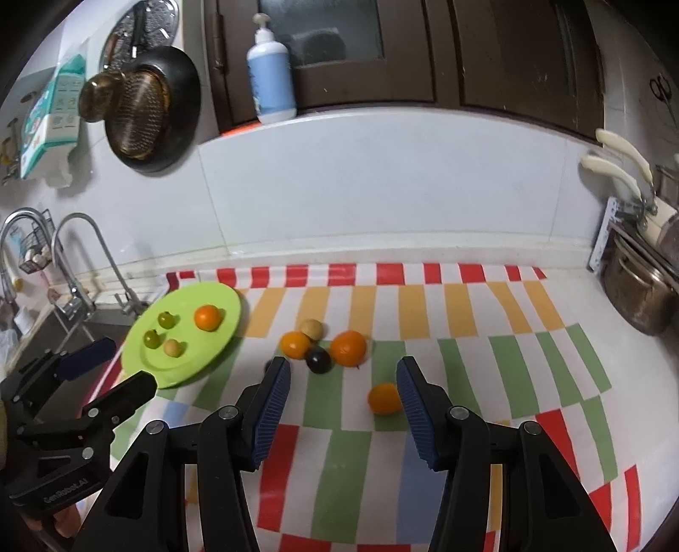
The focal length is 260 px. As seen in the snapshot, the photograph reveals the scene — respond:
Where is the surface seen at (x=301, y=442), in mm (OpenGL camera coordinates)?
(-39, -139, -213)

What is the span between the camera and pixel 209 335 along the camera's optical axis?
328 mm

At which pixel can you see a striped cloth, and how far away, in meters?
[467, 353], 0.272 meters

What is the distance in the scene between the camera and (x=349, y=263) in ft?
1.336

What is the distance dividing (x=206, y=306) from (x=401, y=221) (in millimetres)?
309

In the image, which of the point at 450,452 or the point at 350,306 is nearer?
the point at 450,452

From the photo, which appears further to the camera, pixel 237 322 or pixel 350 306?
pixel 350 306

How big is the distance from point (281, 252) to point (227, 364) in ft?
0.659

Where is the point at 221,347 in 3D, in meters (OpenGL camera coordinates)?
(-0.150, -0.067, -0.293)

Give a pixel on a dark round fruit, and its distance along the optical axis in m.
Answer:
(318, 360), 0.267 m

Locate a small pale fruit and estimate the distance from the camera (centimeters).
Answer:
[172, 347], 29.1 centimeters

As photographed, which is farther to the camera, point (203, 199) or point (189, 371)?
point (203, 199)

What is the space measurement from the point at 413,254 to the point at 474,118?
0.229m

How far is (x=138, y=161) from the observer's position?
28.8 cm

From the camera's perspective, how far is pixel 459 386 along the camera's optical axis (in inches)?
9.45

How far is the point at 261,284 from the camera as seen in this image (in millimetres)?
420

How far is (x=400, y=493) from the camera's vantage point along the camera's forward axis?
16.5cm

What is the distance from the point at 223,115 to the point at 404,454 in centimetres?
52.9

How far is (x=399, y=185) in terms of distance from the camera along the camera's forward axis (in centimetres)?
34.3

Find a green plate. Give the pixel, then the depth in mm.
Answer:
(200, 361), 281 mm

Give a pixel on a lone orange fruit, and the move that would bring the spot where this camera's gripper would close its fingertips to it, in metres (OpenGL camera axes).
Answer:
[384,398], offset (0.036, -0.058, -0.089)

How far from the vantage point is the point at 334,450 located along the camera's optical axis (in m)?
0.205
